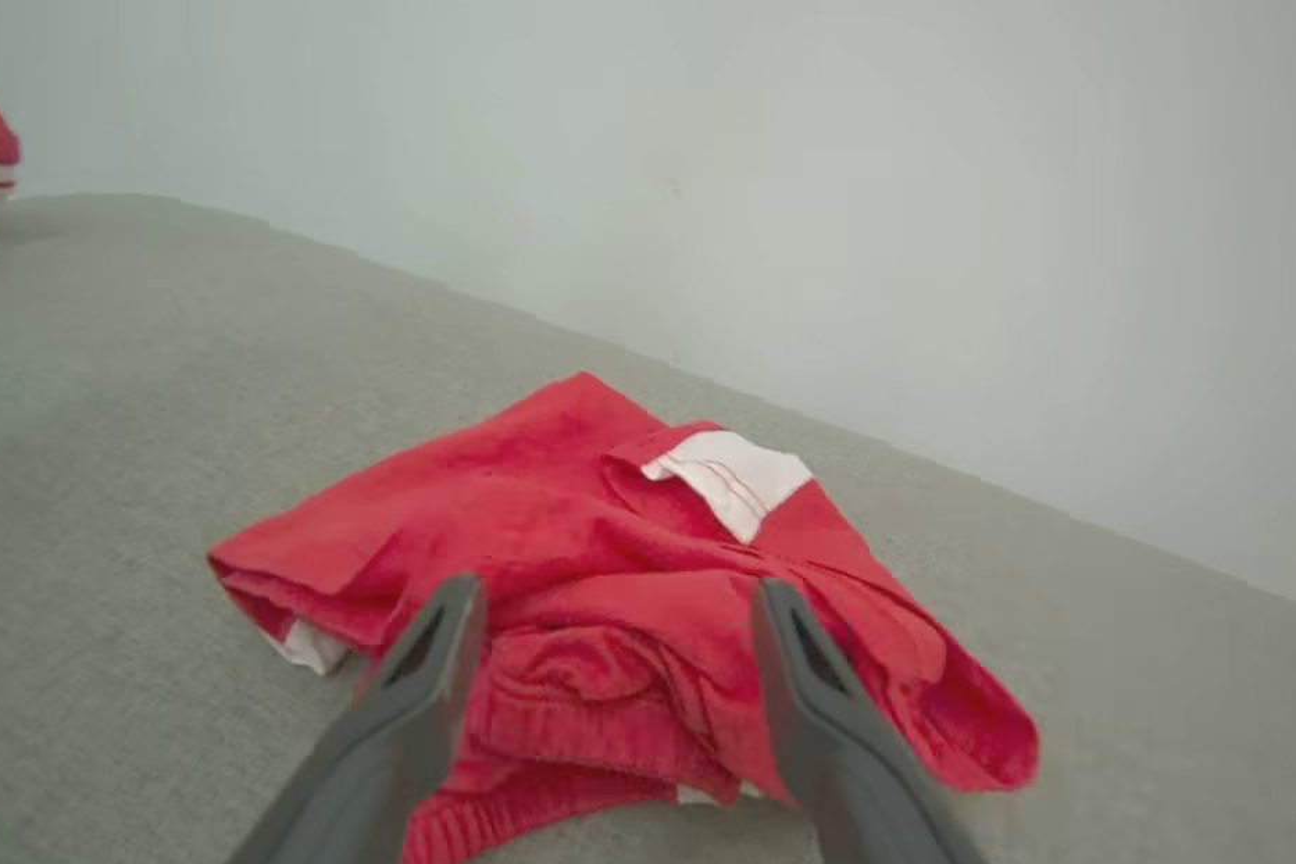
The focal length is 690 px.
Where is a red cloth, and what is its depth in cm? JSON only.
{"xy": [616, 689], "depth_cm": 13.4}
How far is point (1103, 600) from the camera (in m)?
0.303
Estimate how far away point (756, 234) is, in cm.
55.9
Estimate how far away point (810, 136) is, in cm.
51.2
